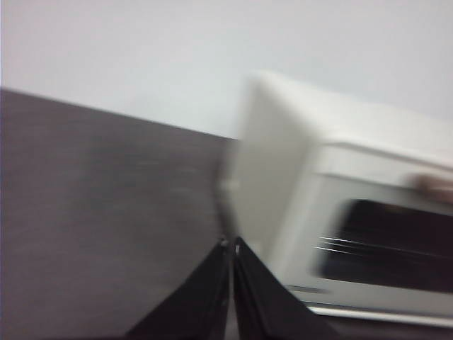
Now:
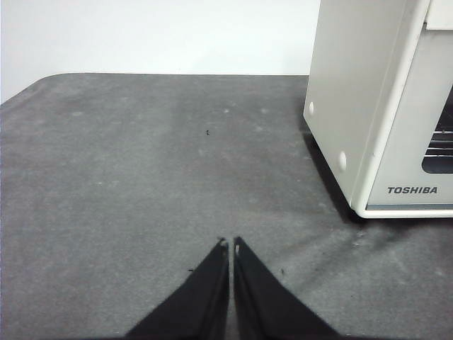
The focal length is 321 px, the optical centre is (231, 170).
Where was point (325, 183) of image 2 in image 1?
hidden
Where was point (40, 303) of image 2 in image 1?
out of view
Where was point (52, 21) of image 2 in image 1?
out of view
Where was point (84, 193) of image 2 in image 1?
out of view
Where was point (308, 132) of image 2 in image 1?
[223, 203]
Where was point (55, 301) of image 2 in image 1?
out of view
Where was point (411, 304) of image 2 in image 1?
out of view
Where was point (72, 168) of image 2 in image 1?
out of view
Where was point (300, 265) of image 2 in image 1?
out of view
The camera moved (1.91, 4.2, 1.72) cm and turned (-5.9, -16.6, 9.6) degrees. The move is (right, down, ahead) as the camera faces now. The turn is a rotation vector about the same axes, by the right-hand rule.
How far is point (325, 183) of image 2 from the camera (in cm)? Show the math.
Match in image 1: hidden, so can't triangulate
Depth by eye: about 36.3 cm
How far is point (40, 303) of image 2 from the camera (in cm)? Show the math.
Match in image 1: out of view, so can't triangulate
Depth by eye: about 23.2 cm
